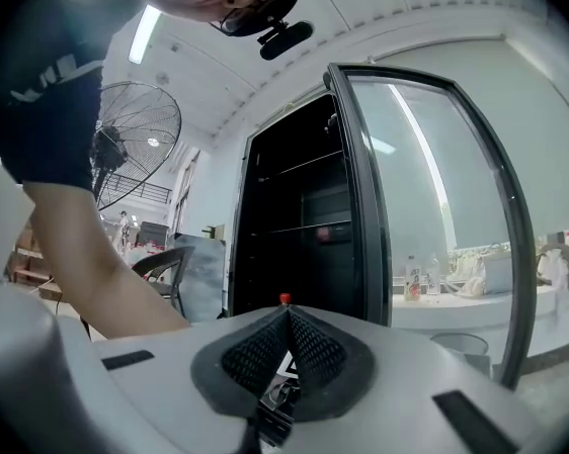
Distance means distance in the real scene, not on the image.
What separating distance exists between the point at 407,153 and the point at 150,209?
8.898 m

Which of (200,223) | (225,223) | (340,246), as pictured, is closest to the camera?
(340,246)

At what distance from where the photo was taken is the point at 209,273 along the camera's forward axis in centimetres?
140.0

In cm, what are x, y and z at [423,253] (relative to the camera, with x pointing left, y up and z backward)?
(-74.9, -13.5, -63.3)

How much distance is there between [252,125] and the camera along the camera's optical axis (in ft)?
7.095

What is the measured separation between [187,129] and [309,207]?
3105 mm

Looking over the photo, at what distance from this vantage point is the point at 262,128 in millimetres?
499

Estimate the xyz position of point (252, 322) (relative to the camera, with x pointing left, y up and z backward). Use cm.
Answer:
(2.0, -5.9, -8.4)

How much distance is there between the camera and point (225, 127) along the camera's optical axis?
2.521 meters

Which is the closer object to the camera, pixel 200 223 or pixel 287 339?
pixel 287 339

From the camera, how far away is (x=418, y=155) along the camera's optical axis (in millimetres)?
722

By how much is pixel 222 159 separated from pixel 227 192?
85.5 centimetres

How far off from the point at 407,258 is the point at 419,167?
1.870ft

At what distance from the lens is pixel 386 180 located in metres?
0.853

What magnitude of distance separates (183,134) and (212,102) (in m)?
0.817

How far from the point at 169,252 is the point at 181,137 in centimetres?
267.9

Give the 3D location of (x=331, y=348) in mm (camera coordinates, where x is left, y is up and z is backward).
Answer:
(-24, -64, -65)

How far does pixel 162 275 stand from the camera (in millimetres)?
1072

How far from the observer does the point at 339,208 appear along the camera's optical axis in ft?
1.905

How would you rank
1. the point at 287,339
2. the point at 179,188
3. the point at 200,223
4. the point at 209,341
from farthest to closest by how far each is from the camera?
the point at 179,188
the point at 200,223
the point at 287,339
the point at 209,341

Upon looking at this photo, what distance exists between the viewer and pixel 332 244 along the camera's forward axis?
576 mm

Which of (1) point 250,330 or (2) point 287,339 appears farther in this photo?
(2) point 287,339

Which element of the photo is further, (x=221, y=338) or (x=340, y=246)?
(x=340, y=246)
